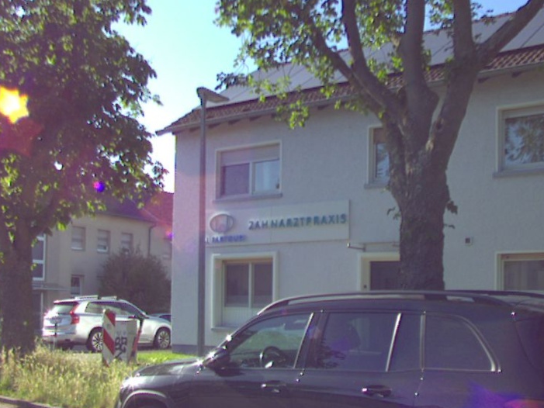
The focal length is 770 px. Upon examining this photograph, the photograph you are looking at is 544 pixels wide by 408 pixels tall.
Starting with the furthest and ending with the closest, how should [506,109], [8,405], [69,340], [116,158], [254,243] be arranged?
1. [69,340]
2. [254,243]
3. [506,109]
4. [116,158]
5. [8,405]

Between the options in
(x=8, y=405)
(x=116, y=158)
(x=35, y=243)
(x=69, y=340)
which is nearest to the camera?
(x=8, y=405)

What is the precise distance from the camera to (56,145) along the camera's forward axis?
13.0 metres

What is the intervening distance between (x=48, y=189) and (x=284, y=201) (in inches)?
284

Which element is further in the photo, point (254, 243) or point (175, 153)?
point (175, 153)

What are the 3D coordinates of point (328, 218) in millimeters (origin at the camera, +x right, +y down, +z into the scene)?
(1322, 349, 18357)

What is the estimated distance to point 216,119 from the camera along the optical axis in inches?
801

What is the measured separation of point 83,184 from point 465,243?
7972mm

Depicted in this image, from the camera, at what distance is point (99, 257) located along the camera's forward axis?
4634 centimetres

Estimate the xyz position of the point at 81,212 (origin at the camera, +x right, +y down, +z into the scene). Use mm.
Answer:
(-3555, 170, 14340)

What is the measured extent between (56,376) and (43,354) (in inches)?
19.0

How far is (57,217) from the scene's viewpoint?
14252 mm

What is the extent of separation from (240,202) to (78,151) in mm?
8600

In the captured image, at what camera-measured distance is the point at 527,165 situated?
52.6 ft

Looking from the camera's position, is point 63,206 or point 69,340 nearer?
point 63,206

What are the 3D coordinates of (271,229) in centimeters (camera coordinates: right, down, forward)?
(-3, 62, 1930)

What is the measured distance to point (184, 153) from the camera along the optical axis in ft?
70.3

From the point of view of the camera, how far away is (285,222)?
62.8 feet

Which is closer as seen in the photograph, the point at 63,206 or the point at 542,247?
the point at 63,206

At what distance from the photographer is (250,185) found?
66.1 feet

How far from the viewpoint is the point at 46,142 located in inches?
482

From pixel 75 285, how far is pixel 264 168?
2891 centimetres

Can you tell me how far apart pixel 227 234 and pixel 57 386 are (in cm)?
895
